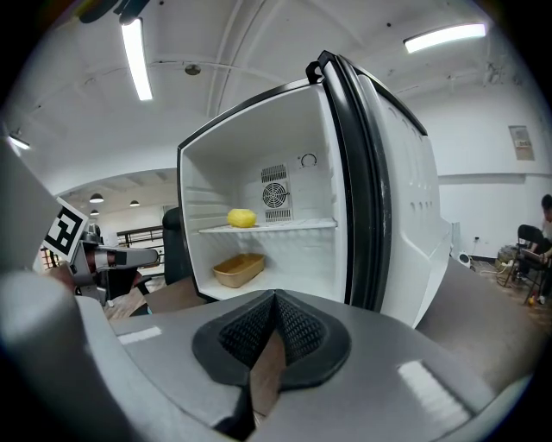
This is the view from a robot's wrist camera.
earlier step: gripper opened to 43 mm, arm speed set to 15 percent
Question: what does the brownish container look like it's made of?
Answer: it looks like it's woven, maybe wicker or something similar.

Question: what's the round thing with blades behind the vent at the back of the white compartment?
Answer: a fan

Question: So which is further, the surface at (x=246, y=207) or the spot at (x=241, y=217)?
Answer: The surface at (x=246, y=207) is the more distant one.

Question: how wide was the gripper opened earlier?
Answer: 43 mm

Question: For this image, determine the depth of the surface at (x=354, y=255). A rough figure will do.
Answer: The depth is 6 inches.

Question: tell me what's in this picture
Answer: a gripper is facing an open white fridge with a yellow item on the shelf and a tan basket below it, in a white room with ceiling lights.

